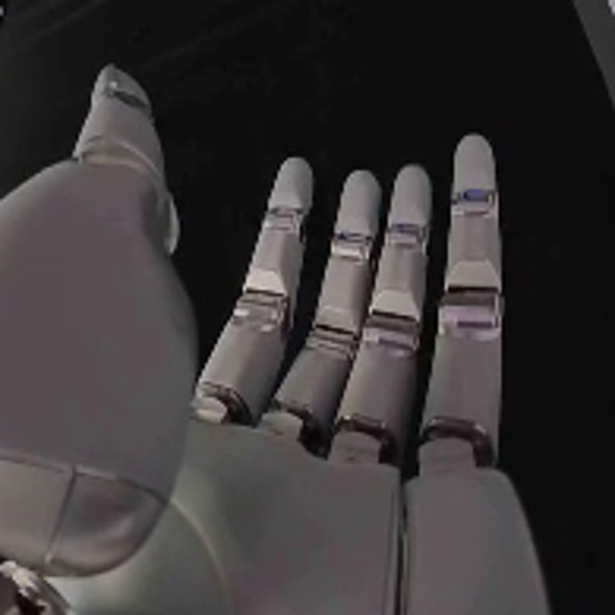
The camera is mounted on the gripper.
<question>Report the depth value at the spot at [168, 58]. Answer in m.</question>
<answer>0.812 metres.</answer>
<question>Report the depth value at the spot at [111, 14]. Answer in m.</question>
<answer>0.892 metres.</answer>
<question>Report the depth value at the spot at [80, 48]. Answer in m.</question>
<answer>0.906 metres.</answer>
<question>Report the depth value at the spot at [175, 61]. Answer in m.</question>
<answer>0.803 metres.</answer>
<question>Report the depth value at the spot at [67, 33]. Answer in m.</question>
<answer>0.938 metres.</answer>
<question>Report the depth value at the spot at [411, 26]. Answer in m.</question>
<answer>0.678 metres.</answer>
